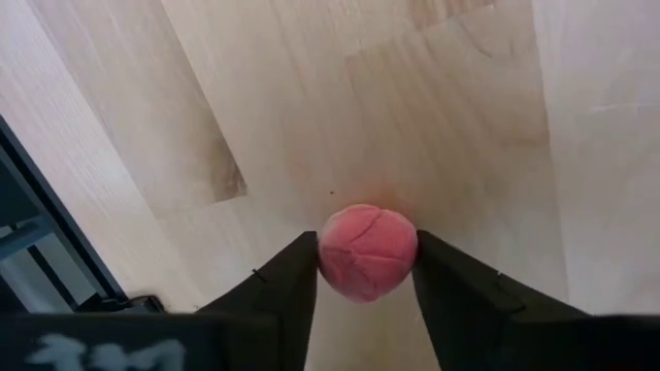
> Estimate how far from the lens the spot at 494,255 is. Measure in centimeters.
Approximately 10.6 cm.
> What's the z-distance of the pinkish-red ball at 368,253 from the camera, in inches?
Approximately 3.5 in.
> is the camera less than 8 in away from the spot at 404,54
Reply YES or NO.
YES.
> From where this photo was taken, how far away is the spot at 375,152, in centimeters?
Approximately 10.1 cm.
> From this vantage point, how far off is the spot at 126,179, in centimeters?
Approximately 12.9 cm.
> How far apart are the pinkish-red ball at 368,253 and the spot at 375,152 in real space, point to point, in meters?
Approximately 0.031 m.
